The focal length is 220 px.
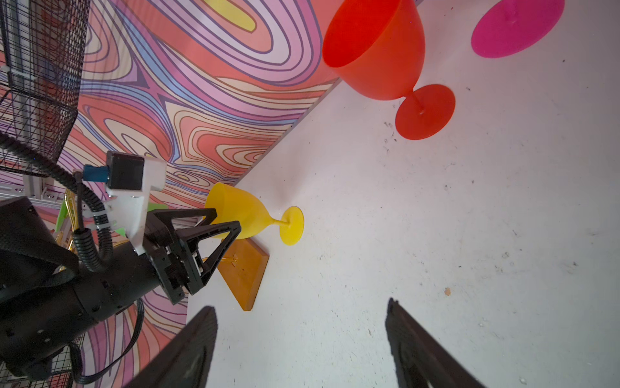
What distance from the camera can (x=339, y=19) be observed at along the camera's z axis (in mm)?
222

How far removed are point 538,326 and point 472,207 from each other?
0.11 metres

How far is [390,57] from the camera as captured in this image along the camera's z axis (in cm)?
18.4

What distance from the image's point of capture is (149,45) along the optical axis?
393mm

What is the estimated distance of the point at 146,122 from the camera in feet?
1.71

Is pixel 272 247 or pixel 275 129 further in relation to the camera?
pixel 275 129

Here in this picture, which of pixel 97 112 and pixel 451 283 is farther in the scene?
pixel 97 112

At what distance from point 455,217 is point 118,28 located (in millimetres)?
576

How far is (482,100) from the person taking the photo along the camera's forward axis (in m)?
0.25

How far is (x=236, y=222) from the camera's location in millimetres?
283

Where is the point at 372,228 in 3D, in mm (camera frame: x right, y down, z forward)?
(110, 48, 317)

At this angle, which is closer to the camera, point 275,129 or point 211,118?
point 211,118

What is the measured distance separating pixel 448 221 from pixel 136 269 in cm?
33.9

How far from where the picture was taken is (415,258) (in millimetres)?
266

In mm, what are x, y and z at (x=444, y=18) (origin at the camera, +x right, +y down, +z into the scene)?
(211, -235, 311)

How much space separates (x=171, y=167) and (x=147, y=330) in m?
0.50

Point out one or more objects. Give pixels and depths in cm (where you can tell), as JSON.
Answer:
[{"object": "red glass", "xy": [375, 50]}, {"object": "table", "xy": [436, 235], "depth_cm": 25.5}, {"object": "yellow wine glass", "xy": [240, 215]}]

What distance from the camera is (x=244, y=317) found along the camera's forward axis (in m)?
0.49
